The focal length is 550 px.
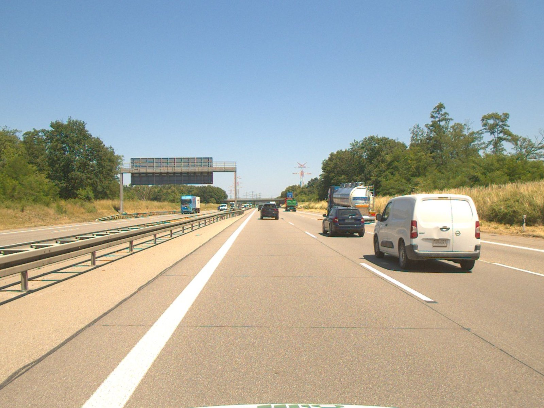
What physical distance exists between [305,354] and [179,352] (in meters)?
1.34

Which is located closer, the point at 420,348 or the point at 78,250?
the point at 420,348

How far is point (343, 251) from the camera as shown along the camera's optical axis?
18718 mm

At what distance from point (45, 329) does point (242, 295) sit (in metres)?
3.47

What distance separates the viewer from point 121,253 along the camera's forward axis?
17.5 metres

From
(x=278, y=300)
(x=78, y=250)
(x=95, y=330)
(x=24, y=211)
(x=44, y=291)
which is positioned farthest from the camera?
(x=24, y=211)

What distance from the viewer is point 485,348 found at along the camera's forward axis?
6.09 metres

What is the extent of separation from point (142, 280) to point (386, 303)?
5081 millimetres

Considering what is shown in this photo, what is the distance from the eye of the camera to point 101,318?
740 cm

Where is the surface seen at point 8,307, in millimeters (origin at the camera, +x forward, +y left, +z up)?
(8261, 3962, -1477)

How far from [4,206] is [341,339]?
189 feet

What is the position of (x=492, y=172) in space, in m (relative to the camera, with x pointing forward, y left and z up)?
(60.19, -24.21, 3.24)

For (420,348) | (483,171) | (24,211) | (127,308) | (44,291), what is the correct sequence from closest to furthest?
(420,348) < (127,308) < (44,291) < (24,211) < (483,171)

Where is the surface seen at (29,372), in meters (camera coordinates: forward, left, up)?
(5.01, 2.21, -1.46)

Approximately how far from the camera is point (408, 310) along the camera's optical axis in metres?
8.15

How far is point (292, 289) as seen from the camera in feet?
33.3

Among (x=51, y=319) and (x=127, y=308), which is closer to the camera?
(x=51, y=319)

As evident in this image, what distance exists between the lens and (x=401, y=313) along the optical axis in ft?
26.1

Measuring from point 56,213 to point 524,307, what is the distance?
65.8m

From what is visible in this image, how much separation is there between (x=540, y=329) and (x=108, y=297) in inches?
254

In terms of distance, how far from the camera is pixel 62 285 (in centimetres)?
1044

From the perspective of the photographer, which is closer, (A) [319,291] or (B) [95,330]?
(B) [95,330]

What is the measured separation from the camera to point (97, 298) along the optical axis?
904 centimetres
